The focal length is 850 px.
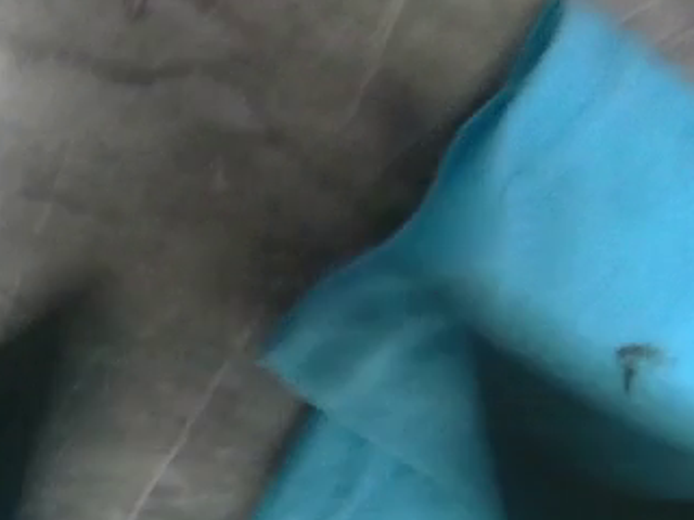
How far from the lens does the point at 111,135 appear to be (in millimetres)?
142

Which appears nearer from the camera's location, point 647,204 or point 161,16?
point 161,16

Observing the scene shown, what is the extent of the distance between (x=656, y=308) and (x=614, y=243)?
1.8 centimetres

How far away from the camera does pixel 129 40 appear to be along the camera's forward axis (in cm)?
13.7

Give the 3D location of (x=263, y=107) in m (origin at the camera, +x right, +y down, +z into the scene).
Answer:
(-0.015, -0.027, 0.146)

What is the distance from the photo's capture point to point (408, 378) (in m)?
0.170

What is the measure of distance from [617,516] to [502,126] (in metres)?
0.080

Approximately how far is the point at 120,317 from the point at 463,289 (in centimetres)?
6.5

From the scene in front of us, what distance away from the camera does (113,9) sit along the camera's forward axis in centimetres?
13.4

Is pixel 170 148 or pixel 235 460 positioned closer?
pixel 170 148

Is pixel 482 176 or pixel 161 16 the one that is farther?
pixel 482 176

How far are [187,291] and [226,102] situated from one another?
0.036 meters

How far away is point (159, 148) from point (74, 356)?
0.043 metres

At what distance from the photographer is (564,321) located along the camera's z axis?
0.567ft

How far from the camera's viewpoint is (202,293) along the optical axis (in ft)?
0.514

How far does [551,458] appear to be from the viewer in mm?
119

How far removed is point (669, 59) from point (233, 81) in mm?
82

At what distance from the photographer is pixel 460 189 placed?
160mm

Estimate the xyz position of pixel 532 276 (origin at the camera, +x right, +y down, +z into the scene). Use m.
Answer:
(0.036, 0.003, 0.167)

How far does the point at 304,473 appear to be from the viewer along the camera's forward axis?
17.6 cm

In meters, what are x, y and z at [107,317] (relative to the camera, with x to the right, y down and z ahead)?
(-0.044, 0.010, 0.154)
